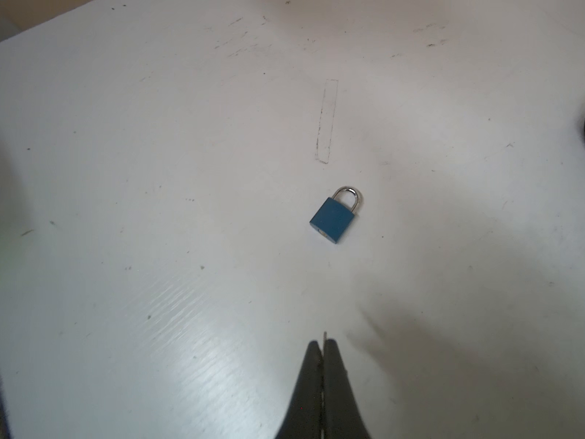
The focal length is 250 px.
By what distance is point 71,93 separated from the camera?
0.882 feet

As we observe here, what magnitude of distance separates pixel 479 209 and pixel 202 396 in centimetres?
22.8

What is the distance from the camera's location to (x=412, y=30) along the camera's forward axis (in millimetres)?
245

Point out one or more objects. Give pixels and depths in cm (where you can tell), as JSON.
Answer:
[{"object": "key", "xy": [324, 334]}, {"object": "white table", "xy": [115, 152], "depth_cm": 23.7}]

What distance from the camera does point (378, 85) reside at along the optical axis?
0.226 metres

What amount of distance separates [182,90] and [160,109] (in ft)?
0.088

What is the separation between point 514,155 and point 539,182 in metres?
0.028

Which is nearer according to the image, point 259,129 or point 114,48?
point 259,129

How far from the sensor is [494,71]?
214 mm

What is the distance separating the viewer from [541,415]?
12.9 cm

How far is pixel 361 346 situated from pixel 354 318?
16mm

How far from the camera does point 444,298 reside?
0.517 feet

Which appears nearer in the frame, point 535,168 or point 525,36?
point 535,168

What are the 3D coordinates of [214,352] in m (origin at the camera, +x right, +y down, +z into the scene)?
(-0.049, 0.081, 0.170)

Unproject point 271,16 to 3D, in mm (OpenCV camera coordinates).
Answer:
(-22, -215, 277)

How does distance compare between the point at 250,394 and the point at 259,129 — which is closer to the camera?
the point at 250,394

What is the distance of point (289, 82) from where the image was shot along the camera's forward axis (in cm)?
24.1

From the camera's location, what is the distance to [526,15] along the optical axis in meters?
0.234
